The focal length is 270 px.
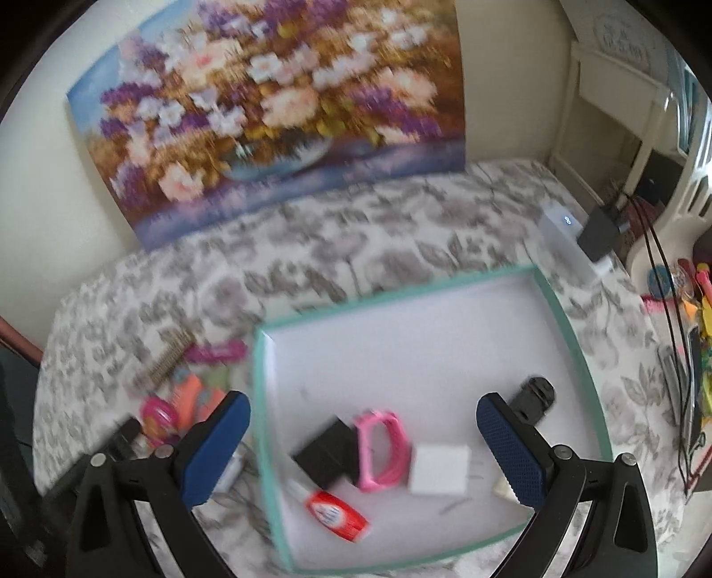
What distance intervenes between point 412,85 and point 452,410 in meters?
0.395

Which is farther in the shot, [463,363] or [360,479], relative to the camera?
[463,363]

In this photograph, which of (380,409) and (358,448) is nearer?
(358,448)

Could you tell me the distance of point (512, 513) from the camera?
0.161m

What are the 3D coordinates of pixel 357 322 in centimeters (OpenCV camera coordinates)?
(-0.4, 0.9, 27.0)

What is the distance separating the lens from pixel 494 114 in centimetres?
34.7

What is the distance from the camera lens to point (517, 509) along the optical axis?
0.162m

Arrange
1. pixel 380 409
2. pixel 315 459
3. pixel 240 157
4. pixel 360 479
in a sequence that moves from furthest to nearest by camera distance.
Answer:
pixel 240 157, pixel 380 409, pixel 315 459, pixel 360 479

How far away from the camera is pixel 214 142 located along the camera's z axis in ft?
0.968

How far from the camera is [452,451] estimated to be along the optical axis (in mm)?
178

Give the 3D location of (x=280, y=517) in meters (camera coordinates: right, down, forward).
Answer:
(-0.067, 0.172, 0.175)

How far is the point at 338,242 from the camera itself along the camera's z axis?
1.088ft

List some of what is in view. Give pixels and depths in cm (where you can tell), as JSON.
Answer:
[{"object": "white charger", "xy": [441, 471], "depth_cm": 17.1}, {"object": "black toy car", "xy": [534, 396], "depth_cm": 18.9}, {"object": "teal-rimmed white tray", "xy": [570, 340], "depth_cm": 20.8}, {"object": "pink watch band", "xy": [383, 449]}, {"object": "black plug", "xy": [600, 233]}, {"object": "red tube", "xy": [338, 514], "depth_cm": 17.1}]

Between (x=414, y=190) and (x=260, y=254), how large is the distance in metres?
0.236

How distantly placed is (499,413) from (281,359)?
0.220 metres

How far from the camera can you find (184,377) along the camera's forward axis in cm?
25.0

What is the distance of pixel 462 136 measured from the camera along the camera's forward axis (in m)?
0.330

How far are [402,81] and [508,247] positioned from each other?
0.263 m
